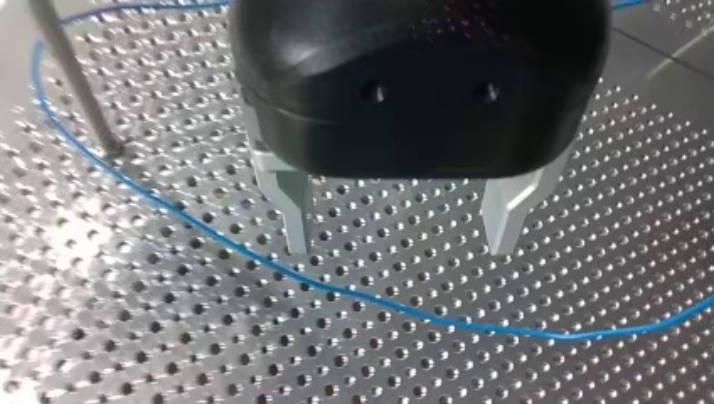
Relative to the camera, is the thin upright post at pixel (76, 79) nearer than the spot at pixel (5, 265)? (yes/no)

yes

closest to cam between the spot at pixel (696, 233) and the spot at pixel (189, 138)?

the spot at pixel (189, 138)

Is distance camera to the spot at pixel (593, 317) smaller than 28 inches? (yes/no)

yes

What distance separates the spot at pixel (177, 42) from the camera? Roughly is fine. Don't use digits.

fifteen inches

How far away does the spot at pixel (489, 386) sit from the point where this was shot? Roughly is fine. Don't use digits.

fifteen inches

